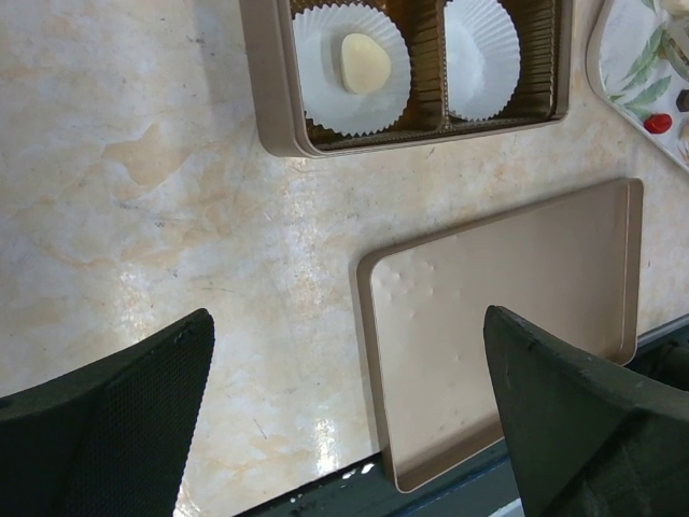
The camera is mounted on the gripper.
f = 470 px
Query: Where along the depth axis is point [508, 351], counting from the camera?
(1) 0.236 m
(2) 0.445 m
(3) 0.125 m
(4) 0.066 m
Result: (3)
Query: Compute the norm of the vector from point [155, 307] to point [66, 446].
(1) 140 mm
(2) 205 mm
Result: (2)
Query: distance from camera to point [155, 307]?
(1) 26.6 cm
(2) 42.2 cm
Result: (1)
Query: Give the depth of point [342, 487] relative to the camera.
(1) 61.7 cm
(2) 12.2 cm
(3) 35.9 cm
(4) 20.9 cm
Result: (3)
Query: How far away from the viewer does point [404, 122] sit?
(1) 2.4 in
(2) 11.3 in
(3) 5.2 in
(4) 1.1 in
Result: (2)
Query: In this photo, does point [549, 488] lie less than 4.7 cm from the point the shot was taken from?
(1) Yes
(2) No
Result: (2)
